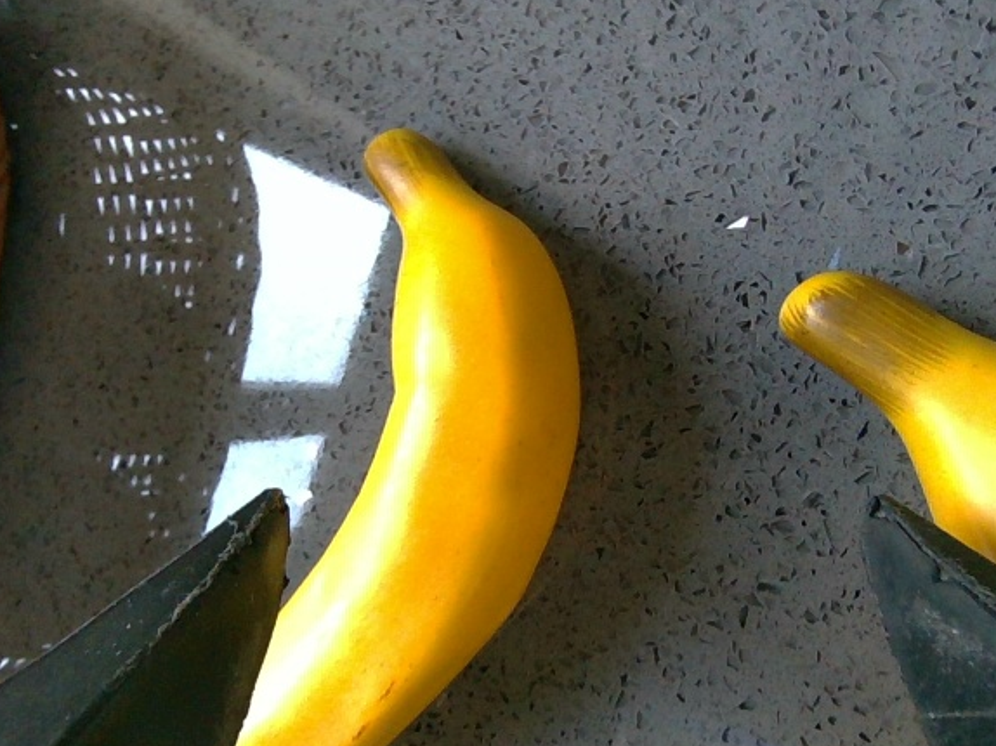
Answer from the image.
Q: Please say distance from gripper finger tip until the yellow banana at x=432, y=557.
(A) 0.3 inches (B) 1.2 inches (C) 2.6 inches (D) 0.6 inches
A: B
